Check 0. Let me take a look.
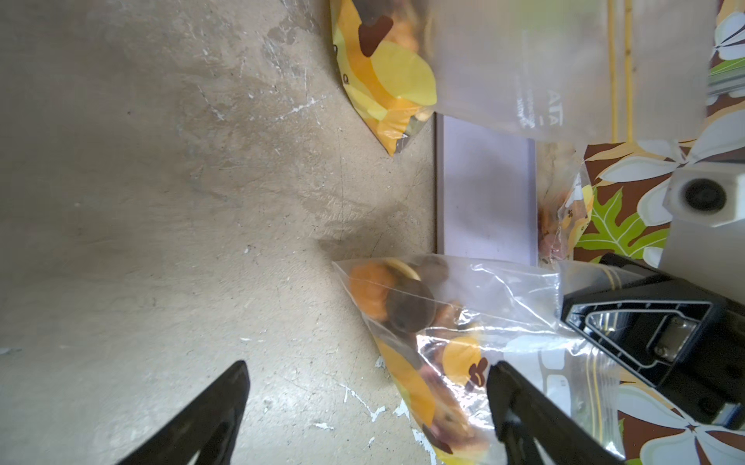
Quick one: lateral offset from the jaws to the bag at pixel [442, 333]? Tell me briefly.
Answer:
For the bag at pixel [442, 333]: 4.5 cm right.
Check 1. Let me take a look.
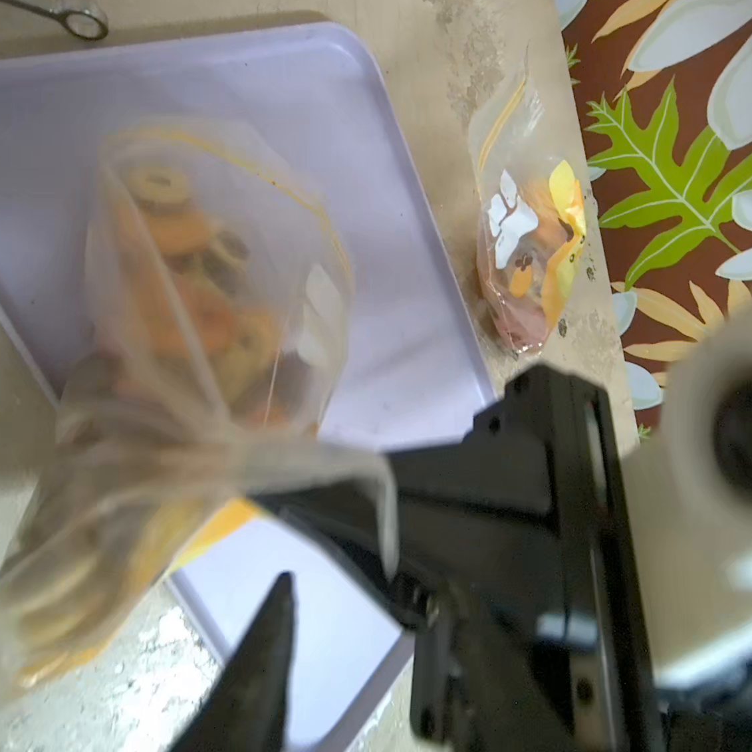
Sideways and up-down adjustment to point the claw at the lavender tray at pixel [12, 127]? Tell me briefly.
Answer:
Adjust 15.8 cm left and 8.0 cm up.
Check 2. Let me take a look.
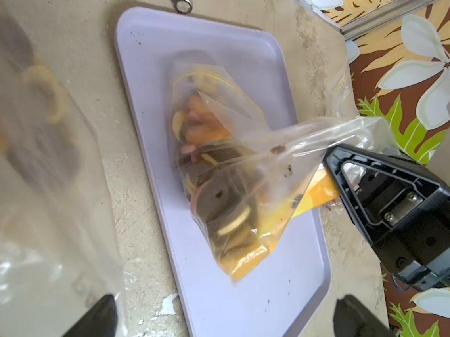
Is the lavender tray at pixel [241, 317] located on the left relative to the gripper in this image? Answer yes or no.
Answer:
No
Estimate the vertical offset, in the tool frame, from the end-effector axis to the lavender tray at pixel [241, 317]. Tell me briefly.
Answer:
Shift 18.9 cm down to line up.
